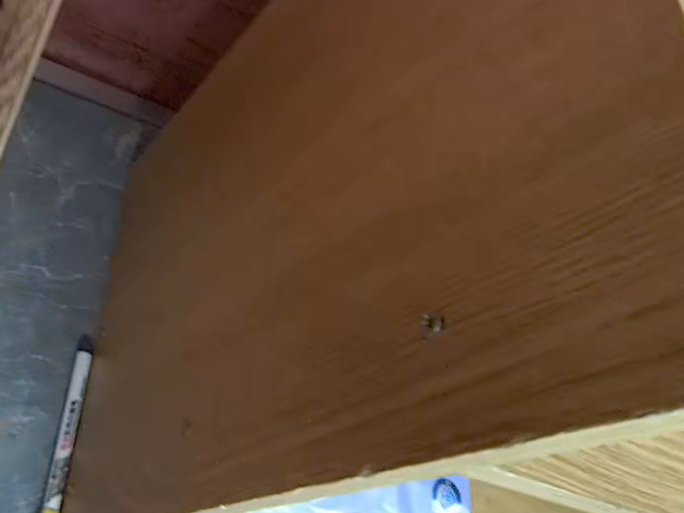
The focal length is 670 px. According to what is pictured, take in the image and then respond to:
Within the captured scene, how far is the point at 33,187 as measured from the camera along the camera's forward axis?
1.518 ft

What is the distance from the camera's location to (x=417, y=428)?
19.5 centimetres

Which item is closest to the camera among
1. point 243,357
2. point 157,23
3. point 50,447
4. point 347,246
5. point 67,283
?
point 347,246

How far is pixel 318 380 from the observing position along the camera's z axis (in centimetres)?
23.7

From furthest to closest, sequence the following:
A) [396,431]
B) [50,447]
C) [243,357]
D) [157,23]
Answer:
[157,23]
[50,447]
[243,357]
[396,431]

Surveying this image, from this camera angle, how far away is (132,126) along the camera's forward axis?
53.8 cm

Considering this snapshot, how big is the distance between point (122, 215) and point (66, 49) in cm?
15.1

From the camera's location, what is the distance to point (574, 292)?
16.8 centimetres

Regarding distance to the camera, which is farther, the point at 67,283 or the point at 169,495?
the point at 67,283

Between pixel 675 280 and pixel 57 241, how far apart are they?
1.366ft

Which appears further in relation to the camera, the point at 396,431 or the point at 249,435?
the point at 249,435

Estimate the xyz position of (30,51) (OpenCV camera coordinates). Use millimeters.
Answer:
(-161, -99, 318)

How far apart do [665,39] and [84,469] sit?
1.189 ft

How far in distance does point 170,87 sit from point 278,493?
16.72 inches

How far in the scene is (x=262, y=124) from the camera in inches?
13.21

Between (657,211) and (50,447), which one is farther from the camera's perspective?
(50,447)

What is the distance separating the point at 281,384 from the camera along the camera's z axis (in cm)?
25.4

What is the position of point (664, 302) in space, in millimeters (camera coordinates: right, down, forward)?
(64, 8, 151)

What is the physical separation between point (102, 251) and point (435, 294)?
0.35 metres

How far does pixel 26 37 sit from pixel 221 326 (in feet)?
0.64

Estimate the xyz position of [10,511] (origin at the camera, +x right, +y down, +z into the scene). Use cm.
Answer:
(-20.1, 14.3, 39.0)

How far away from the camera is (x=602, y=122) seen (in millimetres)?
175

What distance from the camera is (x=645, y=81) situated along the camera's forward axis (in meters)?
0.17
